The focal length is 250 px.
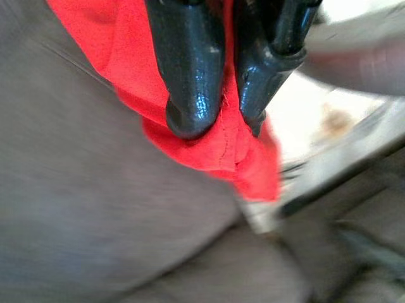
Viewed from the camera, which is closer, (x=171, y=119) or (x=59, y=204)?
(x=171, y=119)

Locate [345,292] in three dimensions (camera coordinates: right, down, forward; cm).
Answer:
(52.4, 53.2, 92.5)

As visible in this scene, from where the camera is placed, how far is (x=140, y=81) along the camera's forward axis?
0.102m

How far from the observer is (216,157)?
3.06 inches

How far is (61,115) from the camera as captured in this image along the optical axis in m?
0.318

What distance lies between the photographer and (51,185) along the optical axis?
34.7cm

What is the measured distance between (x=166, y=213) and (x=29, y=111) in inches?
10.63

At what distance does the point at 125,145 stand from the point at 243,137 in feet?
1.071

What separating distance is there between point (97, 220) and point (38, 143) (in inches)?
6.16

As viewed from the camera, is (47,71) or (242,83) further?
(47,71)

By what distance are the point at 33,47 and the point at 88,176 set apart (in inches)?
6.98

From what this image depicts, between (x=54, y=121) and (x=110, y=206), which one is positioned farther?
(x=110, y=206)

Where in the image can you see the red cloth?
[246,164]

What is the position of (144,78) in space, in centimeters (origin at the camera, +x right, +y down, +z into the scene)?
(-2.4, -2.9, 10.2)

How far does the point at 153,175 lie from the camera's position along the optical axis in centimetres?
41.4

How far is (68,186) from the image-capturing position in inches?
14.05

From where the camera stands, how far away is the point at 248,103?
6.6 centimetres

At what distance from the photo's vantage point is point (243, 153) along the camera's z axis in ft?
0.258
